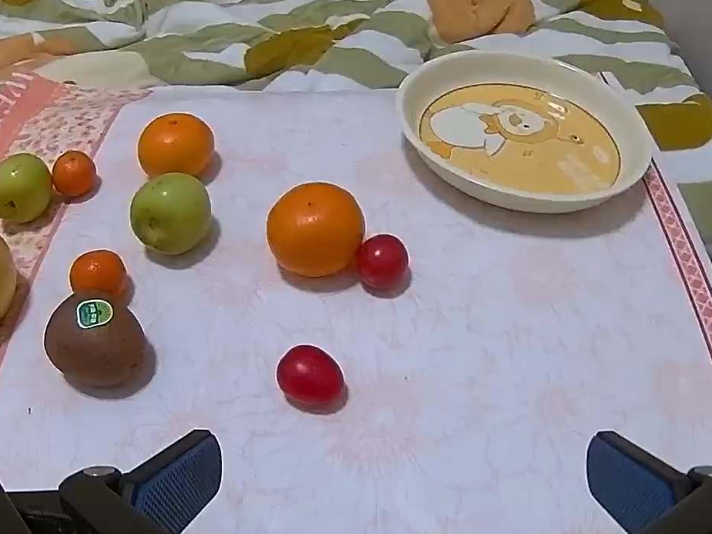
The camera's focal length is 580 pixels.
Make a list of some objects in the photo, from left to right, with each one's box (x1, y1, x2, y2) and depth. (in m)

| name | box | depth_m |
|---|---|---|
| brown avocado | [44, 291, 148, 388] | 0.282 |
| orange fruit | [52, 150, 96, 198] | 0.384 |
| orange fruit | [69, 250, 127, 300] | 0.322 |
| green apple | [130, 173, 211, 255] | 0.337 |
| orange fruit | [137, 113, 214, 177] | 0.383 |
| orange fruit | [267, 183, 364, 277] | 0.330 |
| cream bowl | [397, 49, 653, 213] | 0.466 |

